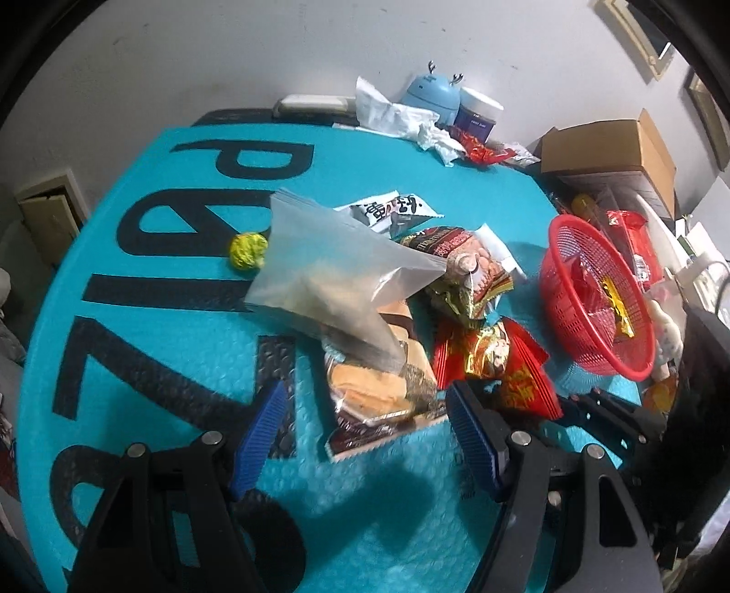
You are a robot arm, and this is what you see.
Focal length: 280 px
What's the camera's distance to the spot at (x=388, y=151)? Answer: Roughly 30.6 centimetres.
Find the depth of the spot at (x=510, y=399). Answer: Close to 13.1 centimetres.
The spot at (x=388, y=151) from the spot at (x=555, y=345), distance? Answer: Close to 28.5 centimetres.
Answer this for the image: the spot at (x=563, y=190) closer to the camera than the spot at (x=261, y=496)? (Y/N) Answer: N
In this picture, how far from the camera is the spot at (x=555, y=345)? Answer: I'd say 20.9 centimetres.
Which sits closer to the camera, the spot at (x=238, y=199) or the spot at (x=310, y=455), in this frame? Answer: The spot at (x=310, y=455) is the nearer one.
